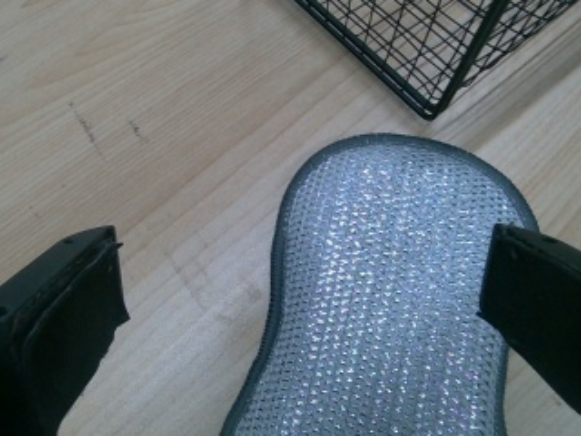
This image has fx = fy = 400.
Question: What distance separates point column 251, row 64 from point column 422, row 384, in cm? Just the number.
Answer: 16.1

Question: What distance separates point column 514, row 404 from point column 62, row 84, in cm? Just the number.
Answer: 25.5

Question: What distance separates point column 89, row 411 from point column 523, row 326, in cm? Just the number.
Answer: 15.9

Question: Estimate depth: point column 251, row 64. (in cm) Just the number.
Answer: 19.8

Question: How far into the scene is point column 422, row 384, counting from the camera, in cm? Just the number.
Answer: 13.4

Question: Which is further into the scene, point column 523, row 326 or point column 62, row 84?
Answer: point column 62, row 84

Question: Along the viewing direction, how far away is point column 89, row 411, in cm? Just the number.
Answer: 15.5

